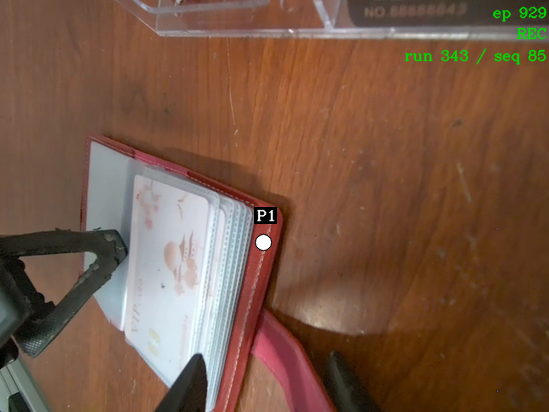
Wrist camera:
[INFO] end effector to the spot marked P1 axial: 2.6 cm
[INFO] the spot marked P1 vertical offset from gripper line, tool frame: 3.4 cm up
